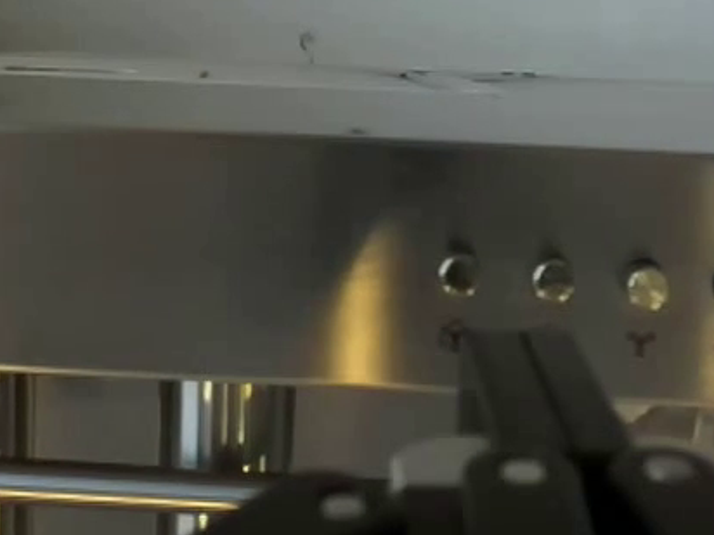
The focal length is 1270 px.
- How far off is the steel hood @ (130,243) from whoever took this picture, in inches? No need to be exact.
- around 9 inches
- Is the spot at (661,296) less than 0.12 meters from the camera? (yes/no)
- no
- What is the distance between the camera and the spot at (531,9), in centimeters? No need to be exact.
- around 69 centimeters
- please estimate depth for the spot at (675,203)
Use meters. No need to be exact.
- around 0.24 meters
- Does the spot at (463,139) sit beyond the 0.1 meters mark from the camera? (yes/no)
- yes
